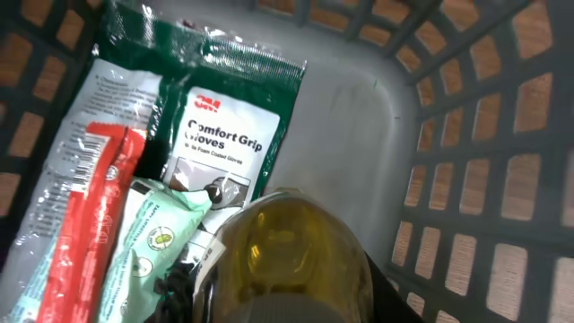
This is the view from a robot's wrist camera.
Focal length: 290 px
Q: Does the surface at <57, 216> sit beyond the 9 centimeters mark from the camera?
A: Yes.
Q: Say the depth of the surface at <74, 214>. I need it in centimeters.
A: Roughly 14.4 centimeters.
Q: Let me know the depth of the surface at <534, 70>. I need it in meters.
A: Roughly 0.115 meters.
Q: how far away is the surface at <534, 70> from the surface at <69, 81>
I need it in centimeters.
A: Roughly 24.6 centimeters.
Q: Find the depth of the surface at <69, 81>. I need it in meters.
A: Roughly 0.182 meters.
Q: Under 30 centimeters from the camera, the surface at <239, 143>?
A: Yes.
